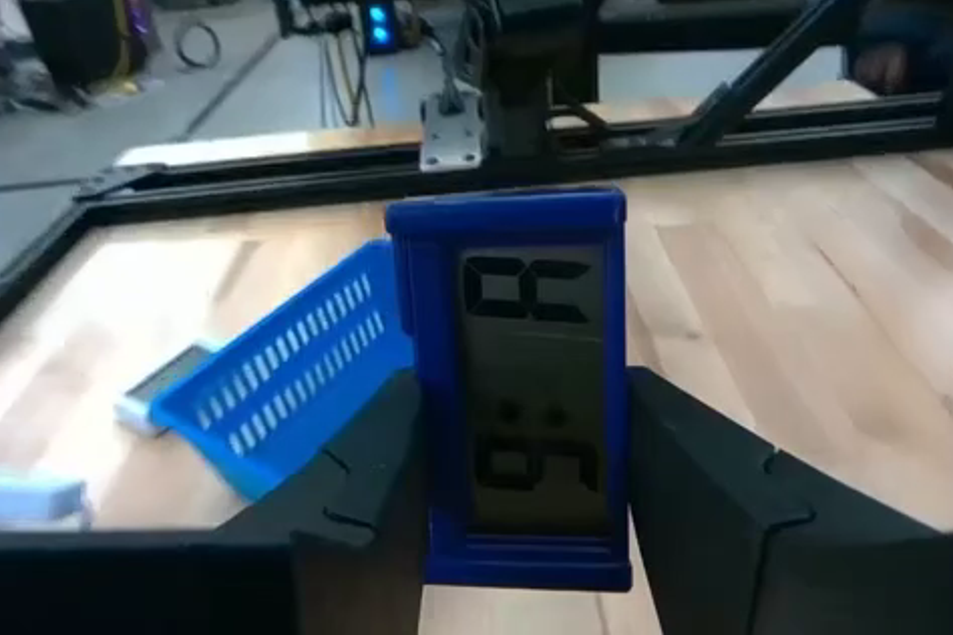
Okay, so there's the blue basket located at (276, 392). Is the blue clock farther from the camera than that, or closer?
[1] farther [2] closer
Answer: [2] closer
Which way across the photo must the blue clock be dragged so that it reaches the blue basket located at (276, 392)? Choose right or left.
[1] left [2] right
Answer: [1] left
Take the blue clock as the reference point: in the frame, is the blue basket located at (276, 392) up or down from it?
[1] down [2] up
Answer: [1] down
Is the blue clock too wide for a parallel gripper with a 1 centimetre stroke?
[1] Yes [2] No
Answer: [1] Yes
